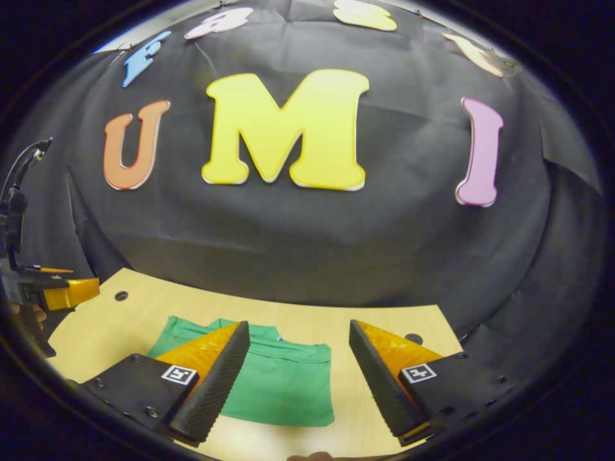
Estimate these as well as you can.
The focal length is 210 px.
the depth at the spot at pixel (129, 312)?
~36.3 cm

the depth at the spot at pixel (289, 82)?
~32.9 cm

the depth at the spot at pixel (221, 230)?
~45.6 cm

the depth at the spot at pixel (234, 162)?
~39.7 cm

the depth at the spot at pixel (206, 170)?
~40.6 cm

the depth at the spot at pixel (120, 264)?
~53.8 cm

